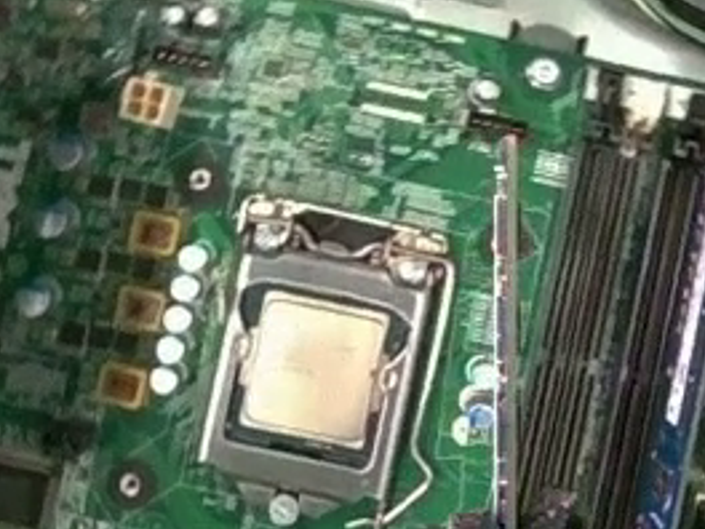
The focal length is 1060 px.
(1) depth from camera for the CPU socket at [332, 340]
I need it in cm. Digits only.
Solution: 24.9
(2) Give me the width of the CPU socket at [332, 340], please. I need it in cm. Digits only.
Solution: 4.9
